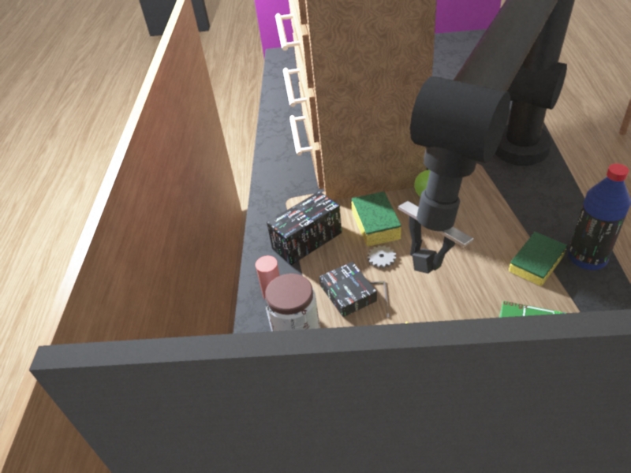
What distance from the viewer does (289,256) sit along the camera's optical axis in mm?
1090

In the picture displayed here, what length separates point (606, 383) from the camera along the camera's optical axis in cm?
40.9

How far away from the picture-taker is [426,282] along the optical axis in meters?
1.05

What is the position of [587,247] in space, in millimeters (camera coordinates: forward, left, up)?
(1006, -482, -20)

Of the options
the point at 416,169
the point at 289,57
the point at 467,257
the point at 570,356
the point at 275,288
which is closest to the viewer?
the point at 570,356

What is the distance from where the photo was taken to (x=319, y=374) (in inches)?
15.65

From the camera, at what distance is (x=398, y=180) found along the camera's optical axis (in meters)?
1.22

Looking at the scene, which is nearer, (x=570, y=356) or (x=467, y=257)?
(x=570, y=356)

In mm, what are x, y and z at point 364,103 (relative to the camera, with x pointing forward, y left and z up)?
(1080, -92, 253)

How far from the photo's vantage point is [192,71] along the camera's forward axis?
5.441 feet

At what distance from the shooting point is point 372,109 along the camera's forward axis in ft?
3.58

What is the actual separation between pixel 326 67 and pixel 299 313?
17.49 inches

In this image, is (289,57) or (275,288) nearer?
(275,288)

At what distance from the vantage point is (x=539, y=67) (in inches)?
44.54

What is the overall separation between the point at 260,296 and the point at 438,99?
511 millimetres

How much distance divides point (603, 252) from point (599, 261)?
0.02 metres

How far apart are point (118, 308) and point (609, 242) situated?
2.856 ft

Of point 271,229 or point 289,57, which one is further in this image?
point 289,57

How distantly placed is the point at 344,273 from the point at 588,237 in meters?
0.43

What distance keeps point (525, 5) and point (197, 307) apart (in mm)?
1072

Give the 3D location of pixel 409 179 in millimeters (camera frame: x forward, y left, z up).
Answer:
(1225, -203, 123)

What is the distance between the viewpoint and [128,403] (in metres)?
0.42

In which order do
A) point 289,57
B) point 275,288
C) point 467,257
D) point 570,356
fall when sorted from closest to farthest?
point 570,356 < point 275,288 < point 467,257 < point 289,57
